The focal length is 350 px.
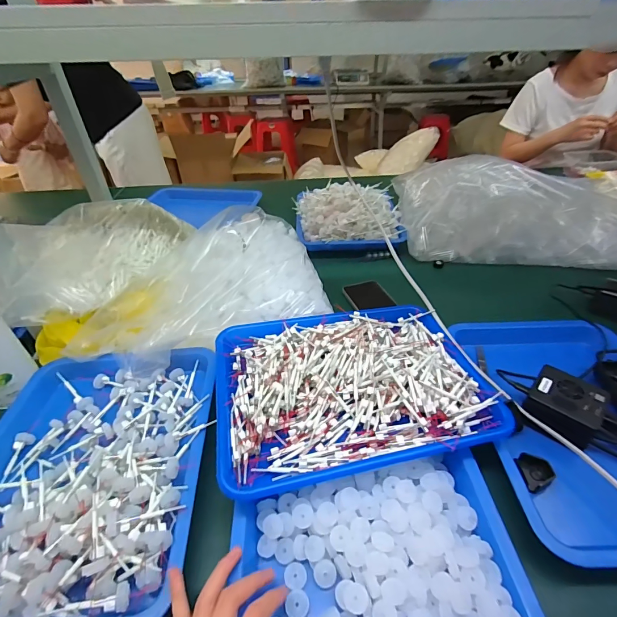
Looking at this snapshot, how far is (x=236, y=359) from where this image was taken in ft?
1.589

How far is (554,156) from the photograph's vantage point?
1.265 metres

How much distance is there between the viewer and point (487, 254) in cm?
75.5

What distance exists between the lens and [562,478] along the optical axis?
15.89 inches

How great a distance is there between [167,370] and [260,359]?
16.3 cm

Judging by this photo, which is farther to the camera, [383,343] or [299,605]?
[383,343]

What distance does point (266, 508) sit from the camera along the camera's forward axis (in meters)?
0.373

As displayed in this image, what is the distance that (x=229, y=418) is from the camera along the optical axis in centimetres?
40.7

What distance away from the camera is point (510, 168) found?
0.752 m

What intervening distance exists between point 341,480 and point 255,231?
1.401 ft

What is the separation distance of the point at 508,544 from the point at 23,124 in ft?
6.076

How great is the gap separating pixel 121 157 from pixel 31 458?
1401mm

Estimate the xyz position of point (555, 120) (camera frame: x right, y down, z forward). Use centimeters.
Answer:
(87.0, -66.1, 121.3)

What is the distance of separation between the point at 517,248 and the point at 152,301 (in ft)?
2.399

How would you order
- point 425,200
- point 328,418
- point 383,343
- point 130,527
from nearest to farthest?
point 130,527, point 328,418, point 383,343, point 425,200

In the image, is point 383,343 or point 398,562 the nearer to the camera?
point 398,562

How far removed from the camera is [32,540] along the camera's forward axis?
1.129 ft

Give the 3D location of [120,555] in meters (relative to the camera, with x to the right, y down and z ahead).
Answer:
(-0.172, 0.226, 0.324)

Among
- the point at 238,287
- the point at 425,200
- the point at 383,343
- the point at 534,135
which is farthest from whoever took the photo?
the point at 534,135

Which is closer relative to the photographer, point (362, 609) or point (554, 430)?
point (362, 609)

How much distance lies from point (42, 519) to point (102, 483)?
55mm

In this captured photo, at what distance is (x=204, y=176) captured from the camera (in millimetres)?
2383

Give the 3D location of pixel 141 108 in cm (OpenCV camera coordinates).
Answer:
(-73.3, -87.7, 153.7)
